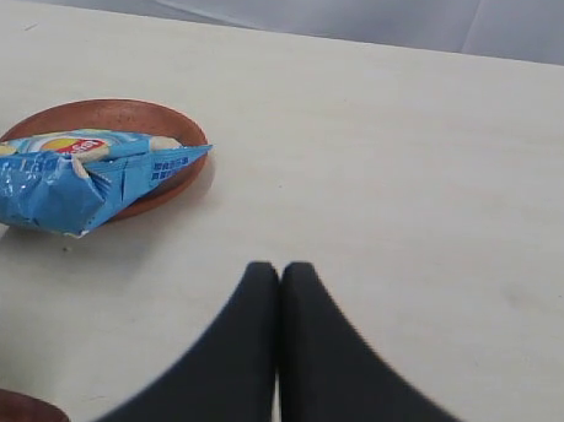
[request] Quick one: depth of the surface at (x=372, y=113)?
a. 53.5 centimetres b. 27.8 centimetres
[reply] a. 53.5 centimetres
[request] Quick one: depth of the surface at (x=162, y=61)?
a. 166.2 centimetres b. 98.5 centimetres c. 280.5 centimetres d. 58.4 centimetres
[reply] d. 58.4 centimetres
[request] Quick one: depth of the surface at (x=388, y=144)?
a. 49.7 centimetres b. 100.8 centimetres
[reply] a. 49.7 centimetres
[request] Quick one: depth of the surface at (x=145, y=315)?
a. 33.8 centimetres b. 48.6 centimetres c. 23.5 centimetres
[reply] a. 33.8 centimetres
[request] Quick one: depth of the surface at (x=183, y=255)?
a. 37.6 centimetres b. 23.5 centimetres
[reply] a. 37.6 centimetres
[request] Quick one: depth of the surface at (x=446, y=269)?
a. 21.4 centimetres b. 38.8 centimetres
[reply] b. 38.8 centimetres
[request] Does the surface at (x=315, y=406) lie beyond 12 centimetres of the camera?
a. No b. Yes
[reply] a. No
